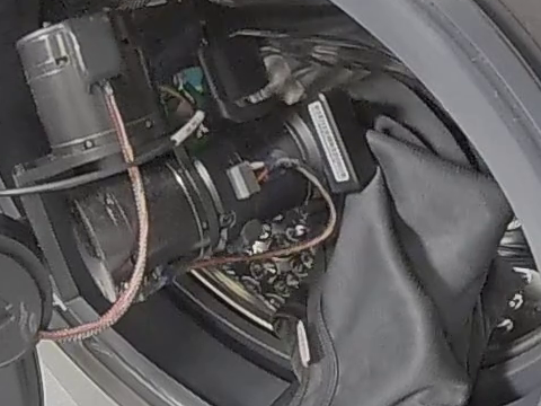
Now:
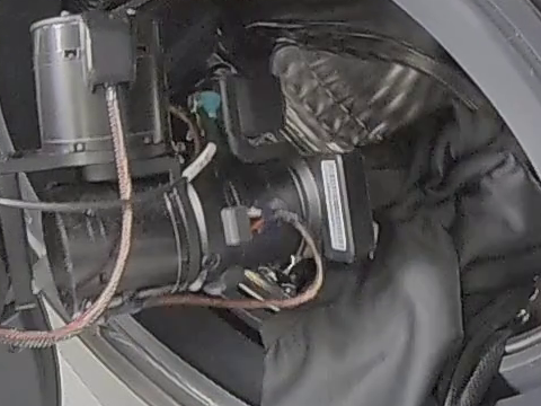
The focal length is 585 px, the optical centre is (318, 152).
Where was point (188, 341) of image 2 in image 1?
[169, 353]
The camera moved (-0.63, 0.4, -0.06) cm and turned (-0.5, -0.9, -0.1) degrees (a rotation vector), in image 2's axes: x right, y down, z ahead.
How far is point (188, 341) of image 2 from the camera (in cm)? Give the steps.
In image 1: (169, 353)
Lens distortion: too large to triangulate
Depth ≈ 36.0 cm
